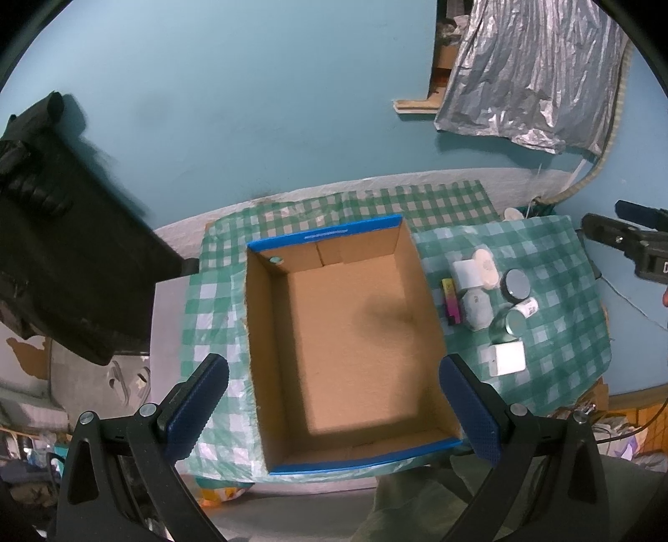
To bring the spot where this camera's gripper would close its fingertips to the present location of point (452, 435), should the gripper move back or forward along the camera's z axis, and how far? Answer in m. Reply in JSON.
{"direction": "forward", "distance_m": 0.120}

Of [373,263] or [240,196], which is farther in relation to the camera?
[240,196]

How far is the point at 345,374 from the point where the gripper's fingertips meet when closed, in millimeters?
257

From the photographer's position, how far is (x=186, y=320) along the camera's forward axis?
0.43 m

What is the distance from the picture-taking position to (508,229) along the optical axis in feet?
1.42

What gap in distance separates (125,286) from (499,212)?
174.1 cm

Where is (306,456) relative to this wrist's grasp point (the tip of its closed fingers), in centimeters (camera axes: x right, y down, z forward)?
(-3.4, 20.5, 15.7)

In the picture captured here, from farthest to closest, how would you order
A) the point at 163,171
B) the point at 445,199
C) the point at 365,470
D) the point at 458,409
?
the point at 445,199 → the point at 163,171 → the point at 365,470 → the point at 458,409

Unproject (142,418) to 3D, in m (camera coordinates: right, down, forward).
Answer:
(-0.062, 0.045, 0.057)

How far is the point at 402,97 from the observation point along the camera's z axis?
569 mm

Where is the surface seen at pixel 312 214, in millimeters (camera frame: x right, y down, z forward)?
(-68, -237, 888)

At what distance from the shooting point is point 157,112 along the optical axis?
46.2 cm

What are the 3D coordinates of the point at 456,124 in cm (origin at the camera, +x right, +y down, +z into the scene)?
(37.3, -46.6, 59.3)

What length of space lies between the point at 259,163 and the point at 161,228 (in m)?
0.55

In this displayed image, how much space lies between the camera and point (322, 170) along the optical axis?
0.82 meters

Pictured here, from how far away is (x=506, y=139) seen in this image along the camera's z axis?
0.70 m

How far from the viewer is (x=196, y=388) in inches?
3.14

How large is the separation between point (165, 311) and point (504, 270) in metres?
0.66

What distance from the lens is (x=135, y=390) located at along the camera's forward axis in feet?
3.40

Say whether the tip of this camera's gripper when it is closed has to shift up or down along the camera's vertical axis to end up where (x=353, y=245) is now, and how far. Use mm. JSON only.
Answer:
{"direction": "up", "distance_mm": 88}

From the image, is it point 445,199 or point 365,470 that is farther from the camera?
point 445,199

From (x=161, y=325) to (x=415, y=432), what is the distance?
0.50 meters

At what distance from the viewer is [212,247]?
2.899ft

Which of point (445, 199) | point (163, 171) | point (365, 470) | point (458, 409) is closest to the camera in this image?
point (458, 409)

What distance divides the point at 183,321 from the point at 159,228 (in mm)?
737

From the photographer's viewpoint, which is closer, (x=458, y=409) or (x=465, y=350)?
(x=458, y=409)

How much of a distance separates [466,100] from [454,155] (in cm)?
28.7
